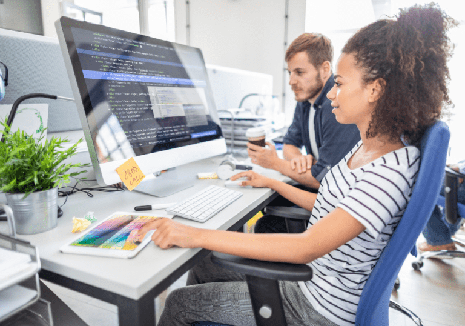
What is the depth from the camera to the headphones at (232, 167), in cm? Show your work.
Edge pixels: (219, 178), (251, 165)
Actual span across the line of sight ≈ 13.3 cm
Apparent span = √((251 - 219)² + (178 - 165)²) = 35 px
Focal length ≈ 310 px
Depth = focal length · actual span / apparent span = 310 · 13.3 / 35 = 117.8 cm
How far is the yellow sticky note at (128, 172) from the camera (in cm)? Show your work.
Edge pixels: (123, 163), (138, 184)
Actual span across the line of sight ≈ 7.6 cm
Apparent span = √((138 - 123)² + (184 - 163)²) = 26 px
Depth = focal length · actual span / apparent span = 310 · 7.6 / 26 = 90.6 cm
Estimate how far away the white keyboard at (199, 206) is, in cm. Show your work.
Edge pixels: (166, 210), (242, 193)
Actual span across the line of sight ≈ 22.3 cm
Apparent span = √((242 - 166)² + (210 - 193)²) = 78 px
Depth = focal length · actual span / apparent span = 310 · 22.3 / 78 = 88.6 cm
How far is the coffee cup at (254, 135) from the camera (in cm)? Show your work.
Edge pixels: (245, 135), (265, 135)
Actual span across the line of sight ≈ 8.4 cm
Apparent span = 265 - 245 = 20 px
Depth = focal length · actual span / apparent span = 310 · 8.4 / 20 = 130.2 cm
